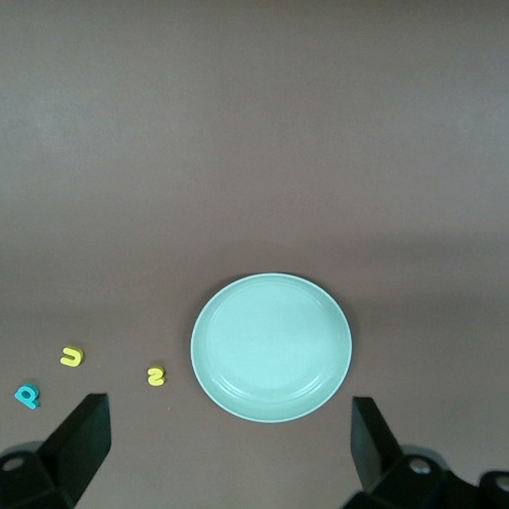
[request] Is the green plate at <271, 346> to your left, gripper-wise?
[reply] no
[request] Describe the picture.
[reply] A light turquoise plate and three small colourful letter-shaped pieces lie on a plain grey-brown surface, with two black gripper fingers at the bottom edge.
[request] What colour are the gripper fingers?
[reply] Black
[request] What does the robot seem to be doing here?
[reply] It seems to be getting ready to pick up small letters, perhaps to put them on the plate.
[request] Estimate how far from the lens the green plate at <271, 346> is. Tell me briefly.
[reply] The green plate at <271, 346> sits 52.4 centimetres from the camera.
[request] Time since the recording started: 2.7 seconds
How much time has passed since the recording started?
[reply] 2.7 seconds
